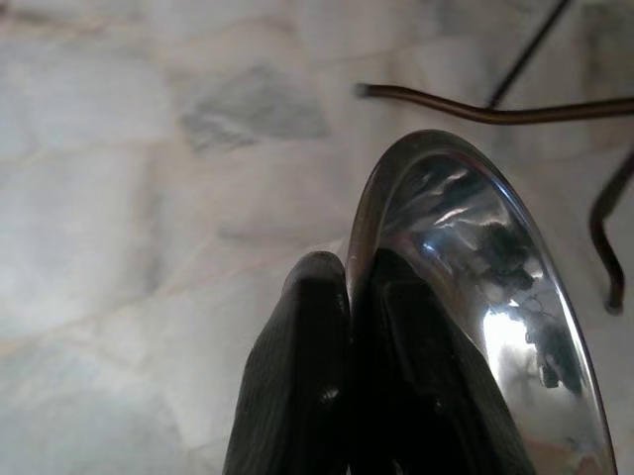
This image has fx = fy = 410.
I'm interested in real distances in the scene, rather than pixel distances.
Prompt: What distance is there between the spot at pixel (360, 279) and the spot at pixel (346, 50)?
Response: 81 cm

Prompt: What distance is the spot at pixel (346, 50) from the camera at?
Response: 80 cm

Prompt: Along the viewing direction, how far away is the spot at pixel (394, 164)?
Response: 12 cm

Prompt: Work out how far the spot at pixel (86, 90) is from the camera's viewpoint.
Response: 76 cm

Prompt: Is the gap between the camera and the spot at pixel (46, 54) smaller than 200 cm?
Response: Yes

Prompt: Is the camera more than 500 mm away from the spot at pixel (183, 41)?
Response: Yes

